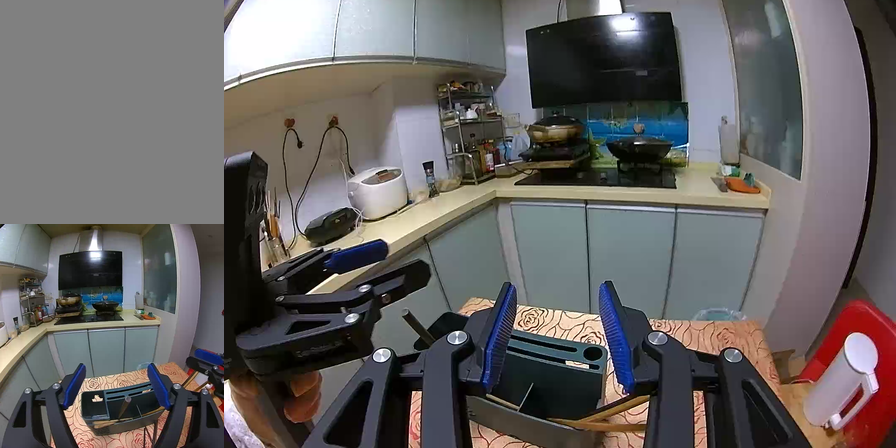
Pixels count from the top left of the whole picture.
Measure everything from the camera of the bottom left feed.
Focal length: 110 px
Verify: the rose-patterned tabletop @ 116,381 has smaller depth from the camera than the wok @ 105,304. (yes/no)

yes

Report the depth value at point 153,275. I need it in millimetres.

Point 153,275 sits about 1079 millimetres away.

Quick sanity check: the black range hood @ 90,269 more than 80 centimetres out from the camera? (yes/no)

yes

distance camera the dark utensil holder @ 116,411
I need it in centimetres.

Roughly 22.4 centimetres.

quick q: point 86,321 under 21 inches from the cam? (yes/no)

no

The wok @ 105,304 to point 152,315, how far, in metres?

My estimate is 0.537 metres.

